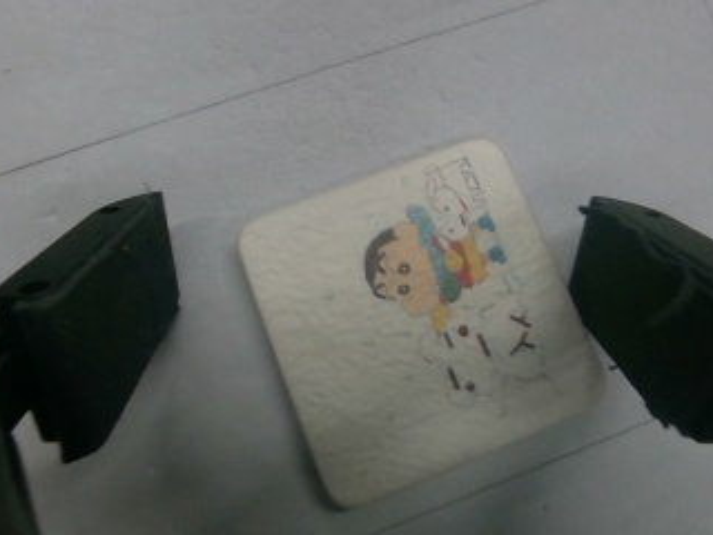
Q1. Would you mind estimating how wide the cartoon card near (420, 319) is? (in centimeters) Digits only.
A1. 5.8

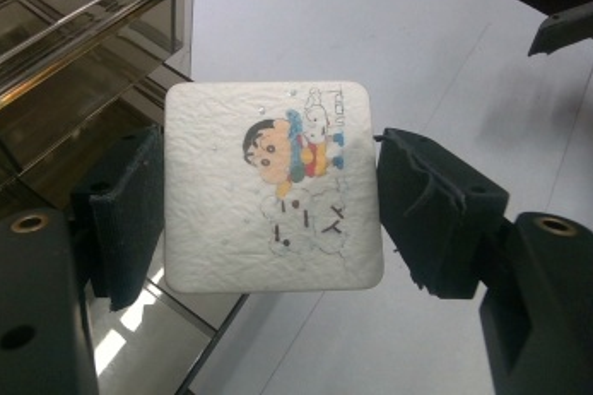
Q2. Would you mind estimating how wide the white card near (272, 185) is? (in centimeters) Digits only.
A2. 6.2

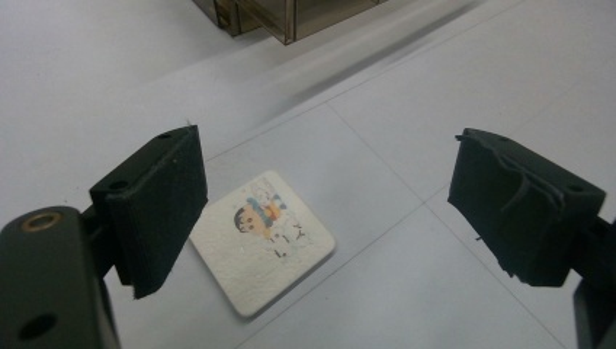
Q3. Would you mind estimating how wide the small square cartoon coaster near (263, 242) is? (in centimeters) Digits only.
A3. 5.6

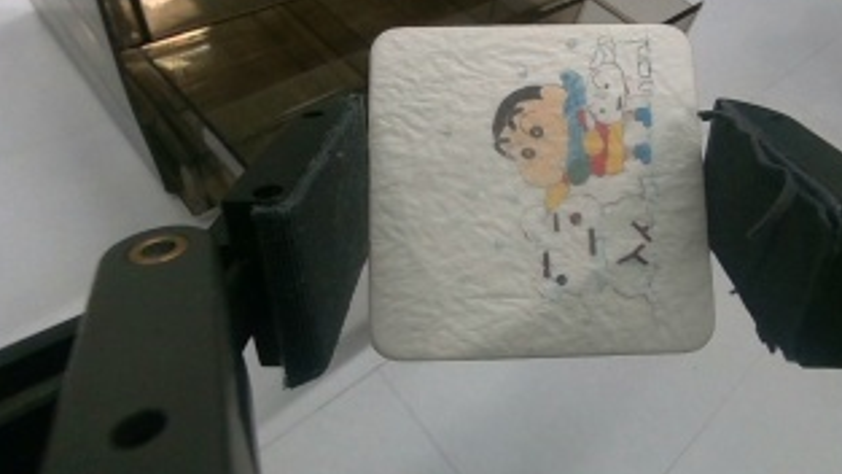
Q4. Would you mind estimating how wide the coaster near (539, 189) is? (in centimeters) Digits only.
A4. 6.1

